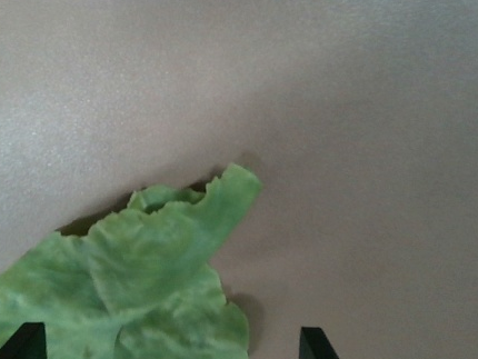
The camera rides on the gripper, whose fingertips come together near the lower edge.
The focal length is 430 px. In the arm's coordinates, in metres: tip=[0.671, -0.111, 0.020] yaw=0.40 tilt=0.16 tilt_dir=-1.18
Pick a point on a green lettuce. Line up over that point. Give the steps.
Green lettuce: at (146, 335)
Going straight down, the gripper lands at: (175, 320)
Gap right in the image ~ -0.013 m
Gap up in the image ~ -0.008 m
Image right, in the arm's axes = (cos(yaw), sin(yaw)) = (cos(0.40), sin(0.40)) = (0.921, 0.389)
Image up, in the arm's axes = (-sin(yaw), cos(yaw)) = (-0.389, 0.921)
Move = gap right * image right + gap up * image up = -0.013 * (0.921, 0.389) + (-0.008) * (-0.389, 0.921) = (-0.009, -0.012) m
Goal = tip + move = (0.671, -0.111) + (-0.009, -0.012) = (0.662, -0.123) m
Distance to move = sqrt((-0.009)**2 + (-0.012)**2) = 0.015 m
Lined up before the move (within 0.02 m)? 0.015 < 0.02, so yes
